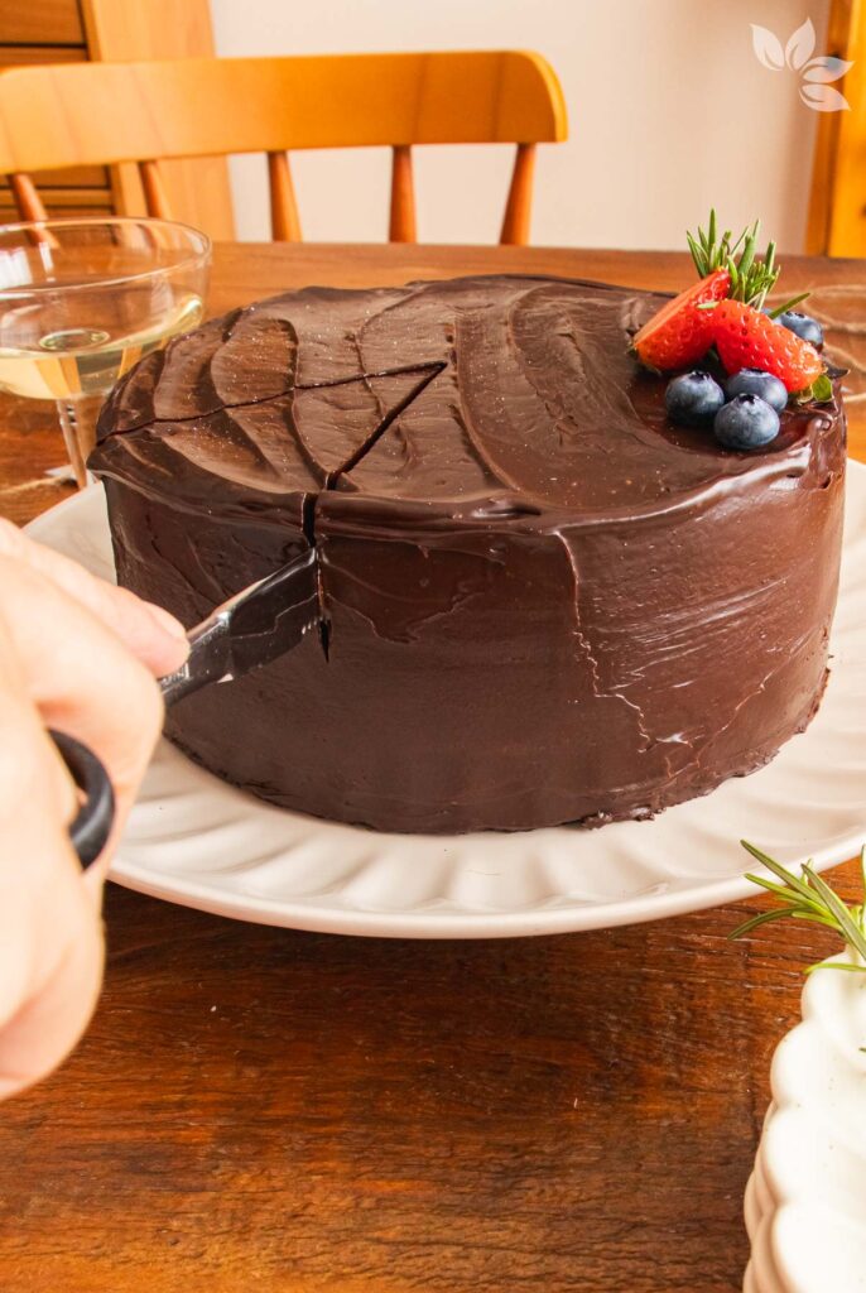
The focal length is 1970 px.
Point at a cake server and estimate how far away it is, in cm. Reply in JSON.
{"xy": [205, 664], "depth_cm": 45.7}
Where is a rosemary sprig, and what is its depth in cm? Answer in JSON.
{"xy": [739, 263], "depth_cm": 57.0}
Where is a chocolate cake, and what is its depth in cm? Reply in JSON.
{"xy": [479, 556], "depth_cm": 46.9}
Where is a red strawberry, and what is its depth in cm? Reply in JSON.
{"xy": [763, 345], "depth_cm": 52.6}
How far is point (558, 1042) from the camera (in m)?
0.448
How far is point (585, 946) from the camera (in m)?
0.473
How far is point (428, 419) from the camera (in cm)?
52.9
